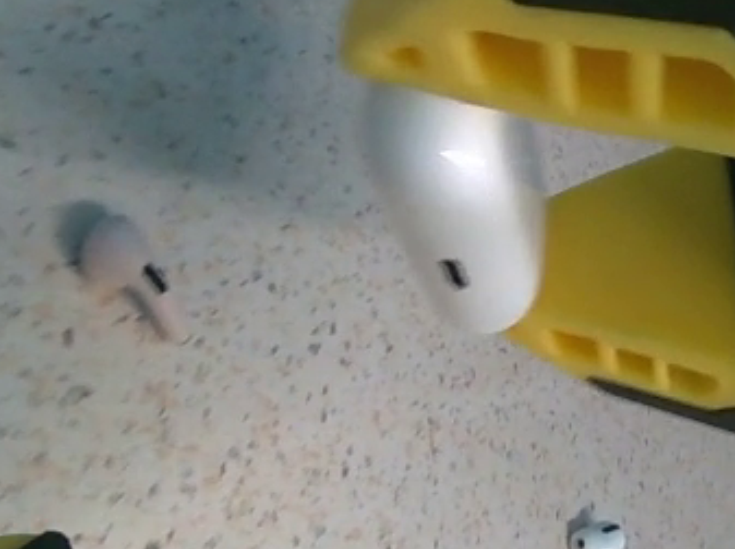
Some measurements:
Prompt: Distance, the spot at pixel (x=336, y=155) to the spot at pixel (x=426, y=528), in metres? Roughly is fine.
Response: 0.12 metres

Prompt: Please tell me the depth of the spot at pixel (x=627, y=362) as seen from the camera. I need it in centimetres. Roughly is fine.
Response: 16 centimetres

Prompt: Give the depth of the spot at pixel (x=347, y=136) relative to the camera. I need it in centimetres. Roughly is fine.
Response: 27 centimetres

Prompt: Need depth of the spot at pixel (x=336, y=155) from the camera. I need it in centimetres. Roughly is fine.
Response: 26 centimetres

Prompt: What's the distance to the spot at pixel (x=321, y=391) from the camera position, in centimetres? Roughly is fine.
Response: 24 centimetres

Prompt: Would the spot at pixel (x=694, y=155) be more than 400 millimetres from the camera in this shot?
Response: no

